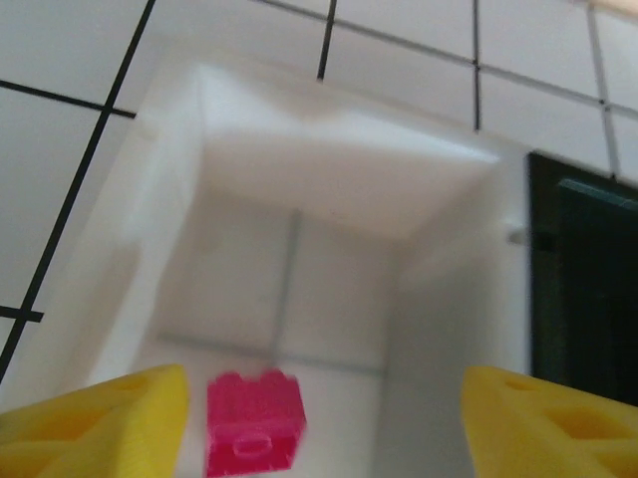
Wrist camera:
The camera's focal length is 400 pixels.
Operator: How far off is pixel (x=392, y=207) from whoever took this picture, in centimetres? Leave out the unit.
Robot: 16.4
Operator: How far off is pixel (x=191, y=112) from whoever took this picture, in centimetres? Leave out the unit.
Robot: 12.2
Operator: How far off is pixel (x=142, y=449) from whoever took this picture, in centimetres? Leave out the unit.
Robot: 7.3
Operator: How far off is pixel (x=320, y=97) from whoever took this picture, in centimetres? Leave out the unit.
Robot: 12.4
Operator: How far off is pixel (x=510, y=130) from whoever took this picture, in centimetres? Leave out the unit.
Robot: 24.4
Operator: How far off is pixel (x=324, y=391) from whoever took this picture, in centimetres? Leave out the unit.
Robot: 16.7
